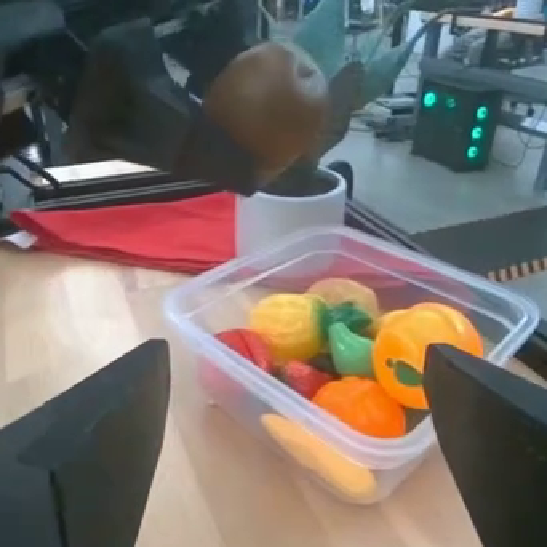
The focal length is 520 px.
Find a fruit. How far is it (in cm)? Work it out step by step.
Pixel: (287, 314)
Edges: (248, 327), (323, 327)
Size in pixels = 323 - 248 = 75 px
Actual size ≈ 4.9 cm
Depth = focal length * actual size / size in pixels = 520 * 4.9 / 75 = 34.0 cm
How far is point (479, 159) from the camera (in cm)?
320.7
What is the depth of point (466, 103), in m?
3.06
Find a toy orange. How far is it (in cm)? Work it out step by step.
Pixel: (424, 327)
Edges: (384, 389), (454, 318)
Size in pixels = sqrt((454 - 384)^2 + (389 - 318)^2) = 100 px
Actual size ≈ 5.2 cm
Depth = focal length * actual size / size in pixels = 520 * 5.2 / 100 = 27.0 cm
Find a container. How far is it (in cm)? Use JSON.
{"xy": [232, 285], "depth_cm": 34.2}
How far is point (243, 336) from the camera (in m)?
0.32
